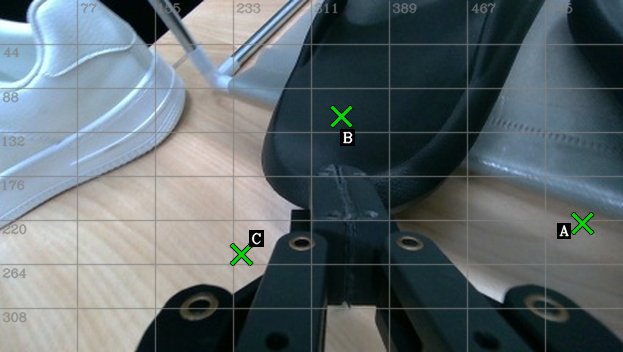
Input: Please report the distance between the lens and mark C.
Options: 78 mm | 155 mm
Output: 155 mm
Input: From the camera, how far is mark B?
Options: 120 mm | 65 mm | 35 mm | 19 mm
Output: 120 mm
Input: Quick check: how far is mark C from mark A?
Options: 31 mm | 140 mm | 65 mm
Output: 140 mm
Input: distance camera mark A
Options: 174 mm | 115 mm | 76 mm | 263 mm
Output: 115 mm
